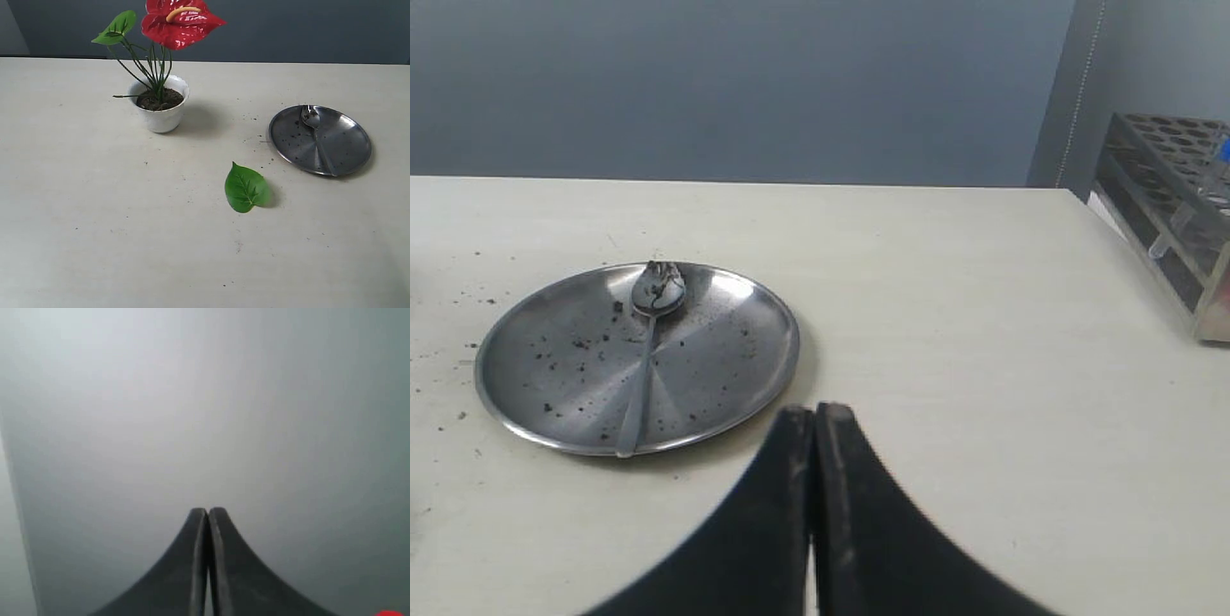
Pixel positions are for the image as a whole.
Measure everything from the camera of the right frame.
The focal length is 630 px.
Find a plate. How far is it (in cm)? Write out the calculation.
Location: (563, 373)
Opposite edges: (476, 390), (796, 326)
Apparent span = sqrt((796 - 476)^2 + (390 - 326)^2) = 326 px
Physical span: about 19.9 cm
Distance from the camera = focal length * physical span / apparent span = 630 * 19.9 / 326 = 38.5 cm
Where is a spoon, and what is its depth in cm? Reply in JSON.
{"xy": [647, 342], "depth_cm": 43.1}
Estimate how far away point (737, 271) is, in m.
0.531
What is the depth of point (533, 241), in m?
0.551
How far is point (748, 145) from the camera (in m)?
0.938
